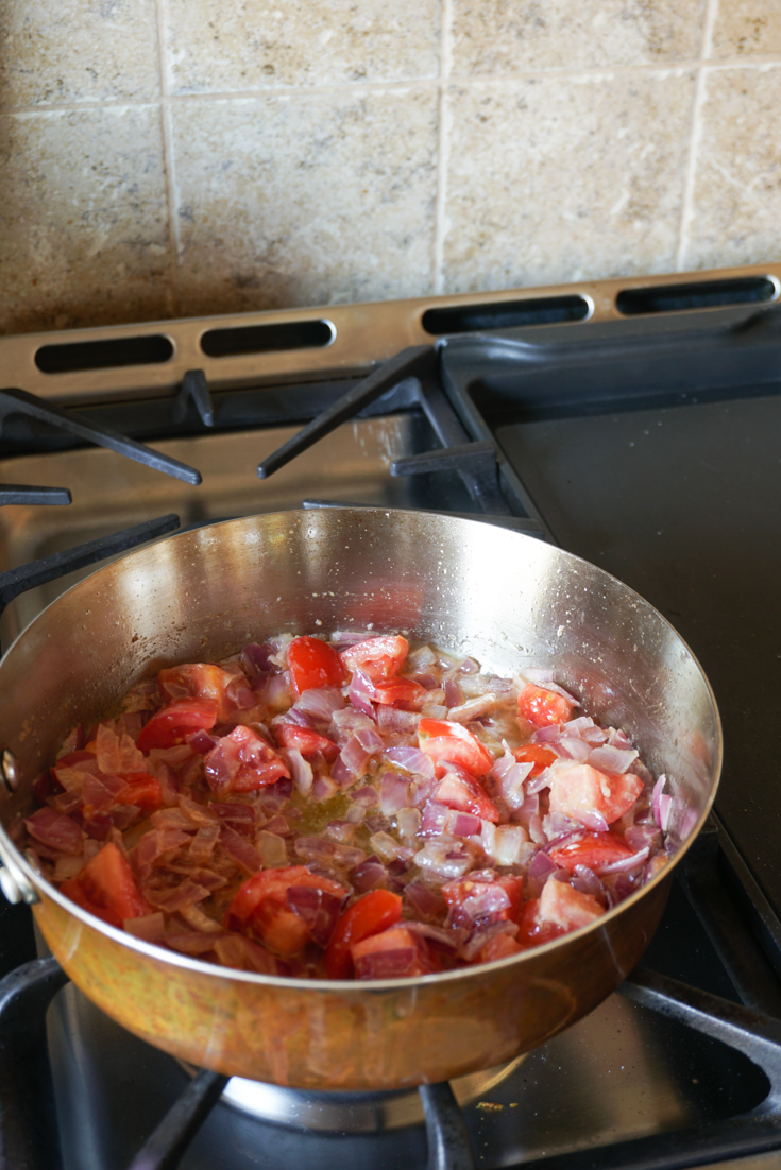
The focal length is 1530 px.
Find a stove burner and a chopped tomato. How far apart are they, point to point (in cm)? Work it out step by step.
Stove burner: pixel (351, 1103), depth: about 51.1 cm
Chopped tomato: pixel (274, 908), depth: about 52.5 cm
Gap across the image: about 6.8 cm
Depth gap = 52.5 - 51.1 = 1.4 cm
Distance = sqrt(gap across the image^2 + depth gap^2) = sqrt(6.8^2 + 1.4^2) = 6.9 cm
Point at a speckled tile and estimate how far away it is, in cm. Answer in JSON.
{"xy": [305, 199], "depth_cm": 81.0}
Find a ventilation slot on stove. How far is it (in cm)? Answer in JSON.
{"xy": [505, 314], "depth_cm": 86.9}
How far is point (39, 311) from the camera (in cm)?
80.9
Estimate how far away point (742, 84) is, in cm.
83.4
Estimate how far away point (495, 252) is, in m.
0.86
